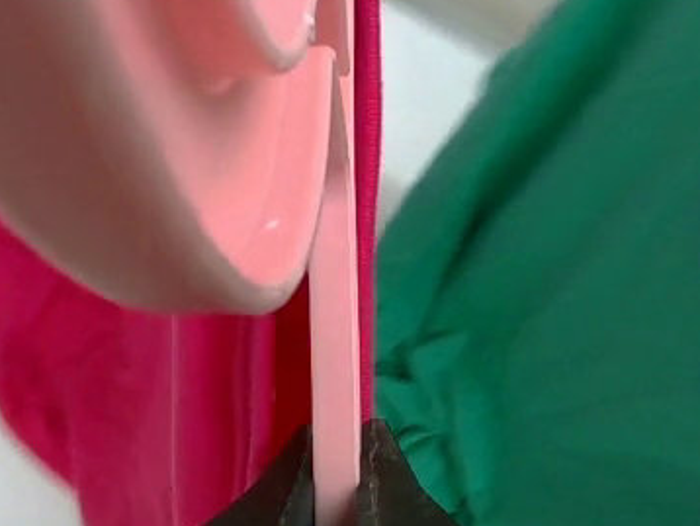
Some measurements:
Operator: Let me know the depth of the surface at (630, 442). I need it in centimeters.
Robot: Roughly 36.9 cm
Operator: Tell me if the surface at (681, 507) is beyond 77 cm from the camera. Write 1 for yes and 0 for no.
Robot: 0
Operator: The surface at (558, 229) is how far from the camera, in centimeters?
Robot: Roughly 42.5 cm
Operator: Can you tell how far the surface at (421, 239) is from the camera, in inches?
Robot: Roughly 20.7 in
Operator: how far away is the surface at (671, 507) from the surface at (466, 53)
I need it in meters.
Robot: Roughly 0.503 m
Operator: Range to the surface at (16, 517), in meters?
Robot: Roughly 0.539 m
